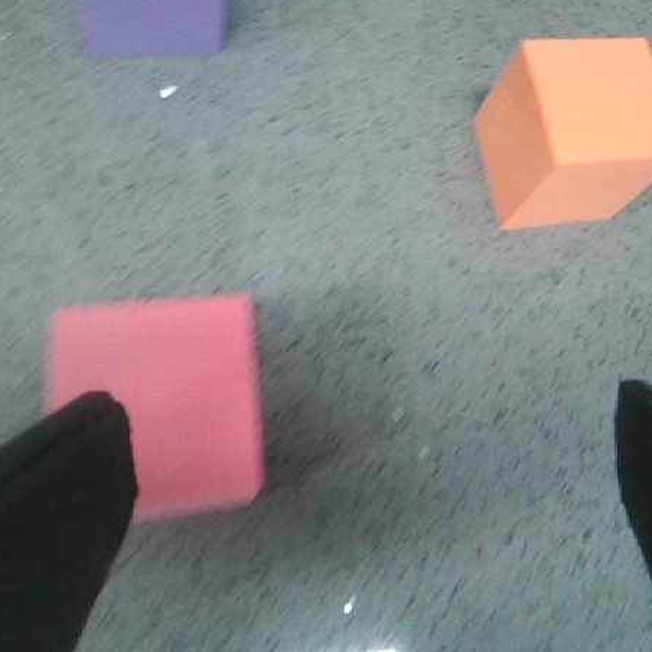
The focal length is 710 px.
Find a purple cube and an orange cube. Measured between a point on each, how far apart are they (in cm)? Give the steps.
Purple cube: pixel (152, 2), depth: about 29.3 cm
Orange cube: pixel (577, 130), depth: about 28.2 cm
Difference across the image: about 18.1 cm
Depth difference = 29.3 - 28.2 = 1.1 cm
Total distance = sqrt(difference across the image^2 + depth difference^2) = sqrt(18.1^2 + 1.1^2) = 18.1 cm
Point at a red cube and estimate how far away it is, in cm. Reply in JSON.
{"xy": [157, 401], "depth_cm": 21.3}
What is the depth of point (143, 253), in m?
0.291
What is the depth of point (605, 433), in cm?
30.4
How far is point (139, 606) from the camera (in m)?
0.246
